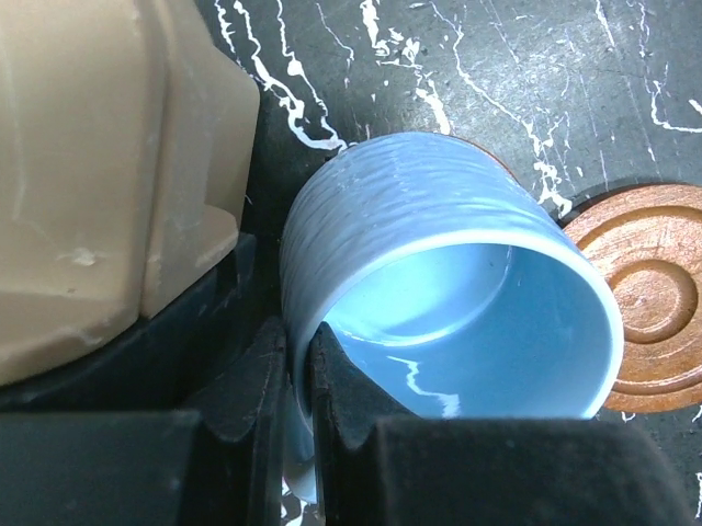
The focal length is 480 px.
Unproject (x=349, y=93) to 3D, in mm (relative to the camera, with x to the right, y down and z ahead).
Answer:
(-1, -79, 222)

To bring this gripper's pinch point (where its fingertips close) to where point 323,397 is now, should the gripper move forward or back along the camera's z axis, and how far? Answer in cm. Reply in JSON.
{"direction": "back", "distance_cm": 6.4}

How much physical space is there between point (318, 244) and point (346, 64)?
0.120 metres

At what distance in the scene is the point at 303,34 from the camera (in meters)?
0.217

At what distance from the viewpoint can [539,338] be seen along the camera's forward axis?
161 mm

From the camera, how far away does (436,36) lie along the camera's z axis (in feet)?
0.706

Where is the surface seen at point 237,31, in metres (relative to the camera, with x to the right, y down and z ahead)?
(-0.053, -0.109, 0.218)

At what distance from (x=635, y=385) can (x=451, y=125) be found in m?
0.153

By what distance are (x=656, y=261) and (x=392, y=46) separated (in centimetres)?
15.4

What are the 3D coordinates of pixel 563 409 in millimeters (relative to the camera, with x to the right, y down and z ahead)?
(64, 44, 148)

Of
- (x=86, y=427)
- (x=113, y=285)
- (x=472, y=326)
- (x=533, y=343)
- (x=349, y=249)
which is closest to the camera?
(x=86, y=427)

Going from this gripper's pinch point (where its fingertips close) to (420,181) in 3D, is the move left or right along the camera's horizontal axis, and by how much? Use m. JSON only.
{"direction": "right", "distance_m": 0.036}

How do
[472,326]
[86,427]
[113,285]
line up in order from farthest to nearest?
[472,326], [113,285], [86,427]

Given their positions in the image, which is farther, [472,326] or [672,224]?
[672,224]

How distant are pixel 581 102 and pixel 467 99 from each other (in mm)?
49

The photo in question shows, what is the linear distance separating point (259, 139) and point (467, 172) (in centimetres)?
12.3

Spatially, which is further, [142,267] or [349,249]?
[349,249]

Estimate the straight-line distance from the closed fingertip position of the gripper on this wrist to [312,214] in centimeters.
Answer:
3.5

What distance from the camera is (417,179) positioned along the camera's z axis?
0.136 m

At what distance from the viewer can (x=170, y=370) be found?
0.081m

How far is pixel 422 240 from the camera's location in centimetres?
11.4

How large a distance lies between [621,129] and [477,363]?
0.129 metres

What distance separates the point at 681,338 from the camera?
23.3cm

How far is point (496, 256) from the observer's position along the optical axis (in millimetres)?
179

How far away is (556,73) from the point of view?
0.216 metres

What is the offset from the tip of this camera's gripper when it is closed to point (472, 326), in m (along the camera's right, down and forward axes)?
(0.062, 0.005, 0.036)

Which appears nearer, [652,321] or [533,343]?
[533,343]
